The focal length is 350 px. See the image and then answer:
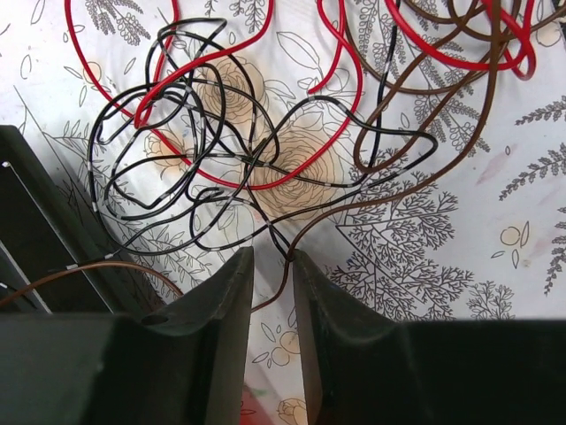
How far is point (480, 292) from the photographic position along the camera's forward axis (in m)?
0.142

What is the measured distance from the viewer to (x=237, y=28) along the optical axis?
0.136m

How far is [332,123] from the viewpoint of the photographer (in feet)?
0.451

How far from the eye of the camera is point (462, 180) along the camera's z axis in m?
0.134

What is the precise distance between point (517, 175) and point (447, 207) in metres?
0.027

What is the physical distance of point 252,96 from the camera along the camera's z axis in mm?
140

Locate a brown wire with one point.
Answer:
(286,265)

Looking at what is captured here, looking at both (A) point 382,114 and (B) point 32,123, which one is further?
(B) point 32,123

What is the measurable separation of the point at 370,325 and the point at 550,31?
0.407 feet

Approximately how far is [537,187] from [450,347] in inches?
5.10

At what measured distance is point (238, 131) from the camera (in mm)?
145

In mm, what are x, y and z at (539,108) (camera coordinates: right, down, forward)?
(95, -39, 124)

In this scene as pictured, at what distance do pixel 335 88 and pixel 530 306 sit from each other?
0.118 m

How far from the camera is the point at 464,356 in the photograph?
0.104 ft

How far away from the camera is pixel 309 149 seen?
14.1 cm

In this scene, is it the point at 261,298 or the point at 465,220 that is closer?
the point at 465,220

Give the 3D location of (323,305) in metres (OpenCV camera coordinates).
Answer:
(0.012, 0.022, 0.085)
